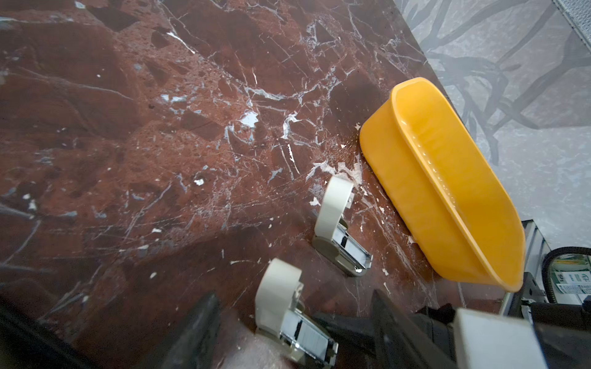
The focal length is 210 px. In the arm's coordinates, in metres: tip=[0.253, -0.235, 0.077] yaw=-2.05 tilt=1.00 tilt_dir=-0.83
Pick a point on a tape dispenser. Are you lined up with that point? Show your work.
Tape dispenser: pixel (278, 297)
Where the gripper would land, going straight down: (272, 301)
Offset right in the image ≈ 0.004 m
Offset up in the image ≈ 0.002 m
Image right, in the arm's axes = (cos(yaw), sin(yaw)) = (cos(-2.05), sin(-2.05)) = (-0.461, -0.887)
Image up, in the arm's axes = (-sin(yaw), cos(yaw)) = (0.887, -0.461)
Move = offset right × image right + offset up × image up = 0.004 × (-0.461, -0.887) + 0.002 × (0.887, -0.461) = (0.000, -0.004) m
Goal = tip + move = (0.253, -0.235) + (0.000, -0.004) = (0.253, -0.239) m
Length of the move = √(0.000² + (-0.004)²) = 0.004 m
Lined up (within 0.02 m)? 0.004 < 0.02, so yes
